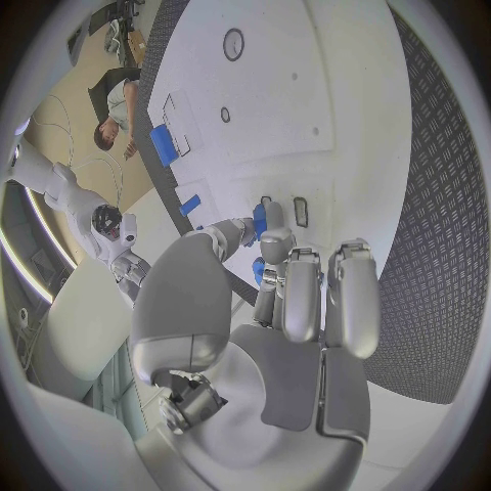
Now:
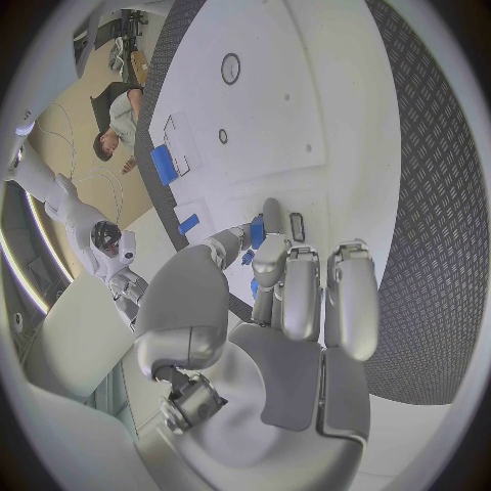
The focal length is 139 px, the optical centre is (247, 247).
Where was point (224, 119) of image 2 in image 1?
[226, 97]
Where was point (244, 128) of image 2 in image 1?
[248, 107]
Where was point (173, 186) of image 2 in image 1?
[174, 167]
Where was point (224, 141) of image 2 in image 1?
[226, 120]
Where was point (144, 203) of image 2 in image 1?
[145, 184]
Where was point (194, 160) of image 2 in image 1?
[195, 139]
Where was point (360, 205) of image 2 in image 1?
[367, 195]
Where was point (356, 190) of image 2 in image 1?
[363, 180]
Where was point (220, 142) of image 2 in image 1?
[222, 121]
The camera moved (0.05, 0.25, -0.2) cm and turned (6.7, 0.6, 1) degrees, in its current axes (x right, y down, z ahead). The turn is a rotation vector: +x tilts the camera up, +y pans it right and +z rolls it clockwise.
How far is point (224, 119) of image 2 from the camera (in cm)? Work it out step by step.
Match in image 1: (226, 97)
Lens distortion: too large to triangulate
Depth by eye ≈ 10.4 cm
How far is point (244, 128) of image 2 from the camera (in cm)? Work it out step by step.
Match in image 1: (248, 107)
Lens distortion: too large to triangulate
Depth by eye ≈ 9.7 cm
